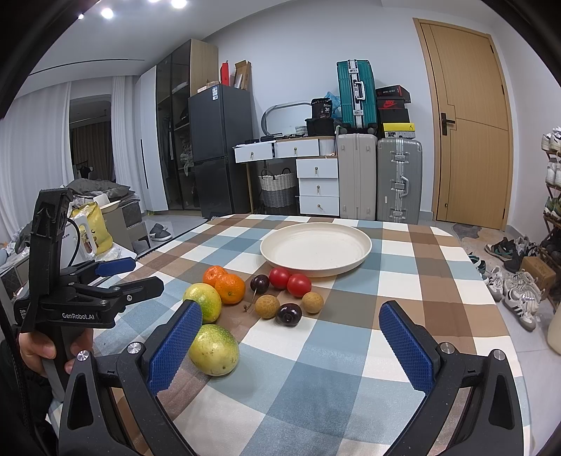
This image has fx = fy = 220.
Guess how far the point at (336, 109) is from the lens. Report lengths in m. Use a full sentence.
The camera is separated from the point at (336, 109) by 1.60 m.
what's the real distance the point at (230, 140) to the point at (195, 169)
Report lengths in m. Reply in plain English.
Straight-line distance, the point at (230, 140) to the point at (195, 169): 0.60 m.
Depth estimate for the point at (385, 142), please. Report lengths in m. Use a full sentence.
From the viewpoint of this photo, the point at (385, 142) is 1.39 m away.
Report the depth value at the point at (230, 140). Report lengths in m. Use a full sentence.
The estimated depth of the point at (230, 140) from the camera is 2.02 m.
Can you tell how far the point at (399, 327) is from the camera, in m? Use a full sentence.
In this image, the depth of the point at (399, 327) is roughly 0.08 m.
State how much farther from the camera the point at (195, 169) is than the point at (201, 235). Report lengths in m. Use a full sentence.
Along the optical axis, the point at (195, 169) is offset behind the point at (201, 235) by 1.73 m.
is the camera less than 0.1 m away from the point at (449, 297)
No
